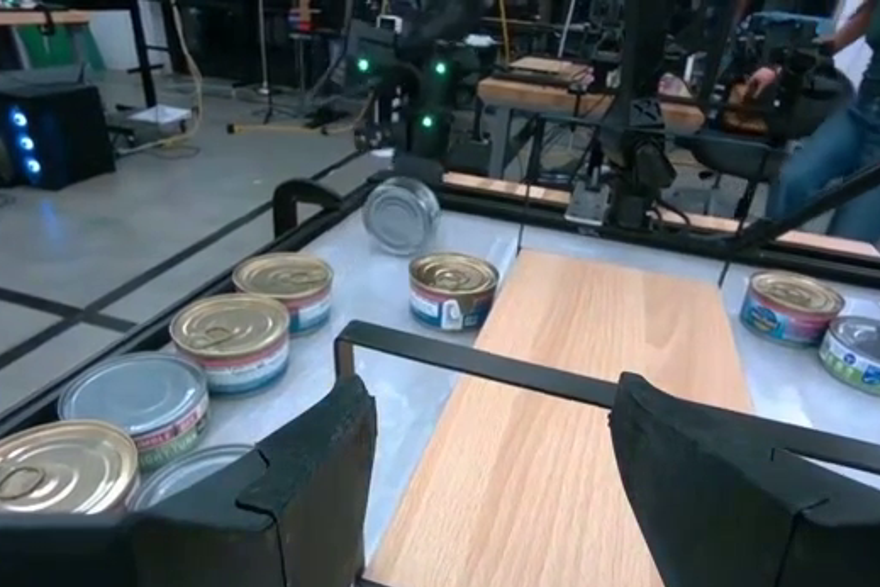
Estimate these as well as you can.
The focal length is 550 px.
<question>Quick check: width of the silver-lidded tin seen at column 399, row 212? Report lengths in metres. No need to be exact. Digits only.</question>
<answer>0.09</answer>
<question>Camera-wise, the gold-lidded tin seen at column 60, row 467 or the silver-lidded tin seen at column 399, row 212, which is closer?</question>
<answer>gold-lidded tin</answer>
